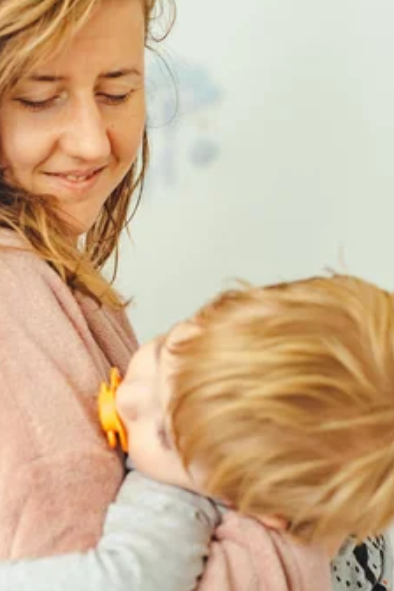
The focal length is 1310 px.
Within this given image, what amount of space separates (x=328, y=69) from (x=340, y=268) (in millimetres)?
321

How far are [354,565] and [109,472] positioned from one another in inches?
11.3

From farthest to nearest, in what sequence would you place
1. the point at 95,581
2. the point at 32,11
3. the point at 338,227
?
the point at 338,227, the point at 32,11, the point at 95,581

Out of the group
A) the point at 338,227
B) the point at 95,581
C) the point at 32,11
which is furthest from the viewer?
the point at 338,227

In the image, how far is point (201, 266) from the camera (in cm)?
218

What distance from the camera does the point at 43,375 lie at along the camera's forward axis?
1.04 m

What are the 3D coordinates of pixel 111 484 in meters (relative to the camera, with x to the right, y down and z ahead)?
(-0.07, 0.15, 1.04)

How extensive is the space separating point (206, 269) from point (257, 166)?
191mm

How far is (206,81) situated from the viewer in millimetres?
2187

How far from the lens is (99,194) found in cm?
125

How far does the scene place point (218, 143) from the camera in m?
2.17

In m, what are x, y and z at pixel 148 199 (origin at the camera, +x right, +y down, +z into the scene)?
(-0.08, -0.16, 2.24)

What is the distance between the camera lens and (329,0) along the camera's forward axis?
2083 mm

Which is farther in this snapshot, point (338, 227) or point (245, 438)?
point (338, 227)

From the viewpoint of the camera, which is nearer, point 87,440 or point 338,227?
point 87,440

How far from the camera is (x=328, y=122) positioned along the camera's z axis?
2.07 m

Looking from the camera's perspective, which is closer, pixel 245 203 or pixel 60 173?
pixel 60 173

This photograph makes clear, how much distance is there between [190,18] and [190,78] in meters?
0.10

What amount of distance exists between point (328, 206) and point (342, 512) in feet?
3.70

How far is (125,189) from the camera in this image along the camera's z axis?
4.98 feet

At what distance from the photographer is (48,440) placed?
40.0 inches

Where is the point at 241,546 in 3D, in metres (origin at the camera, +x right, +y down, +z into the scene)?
(0.03, 0.19, 1.02)

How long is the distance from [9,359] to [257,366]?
215 mm
